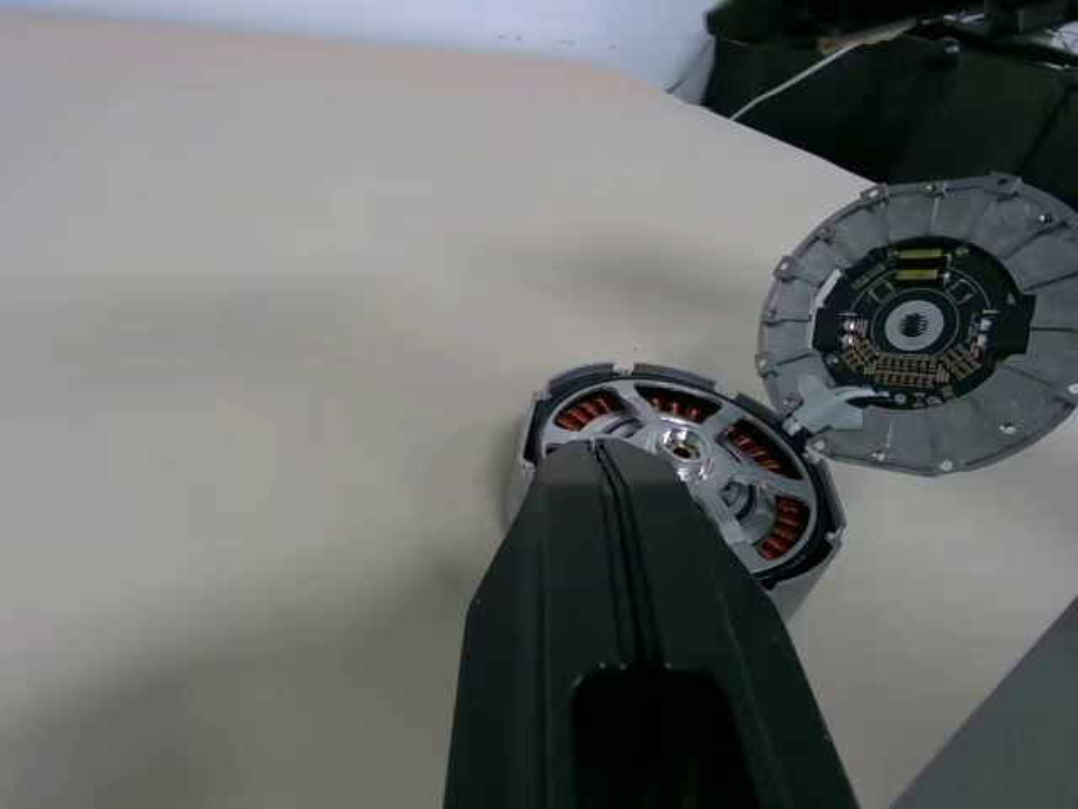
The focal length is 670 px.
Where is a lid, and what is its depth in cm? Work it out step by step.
Position in the image: (918, 321)
Endpoints: (917, 184), (917, 472)
Apparent span = 472 - 184 = 288 px
Real span: about 7.4 cm
Distance from the camera = focal length * real span / apparent span = 670 * 7.4 / 288 = 17.2 cm
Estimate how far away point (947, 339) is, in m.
0.168
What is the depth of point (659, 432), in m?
0.186
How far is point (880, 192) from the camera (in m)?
0.175
